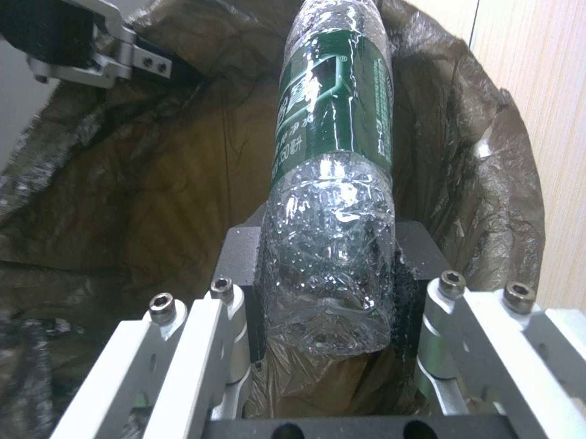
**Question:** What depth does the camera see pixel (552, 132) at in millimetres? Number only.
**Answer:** 725

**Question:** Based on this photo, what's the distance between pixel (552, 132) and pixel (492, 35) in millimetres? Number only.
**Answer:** 269

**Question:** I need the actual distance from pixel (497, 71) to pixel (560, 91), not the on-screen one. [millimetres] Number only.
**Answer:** 161

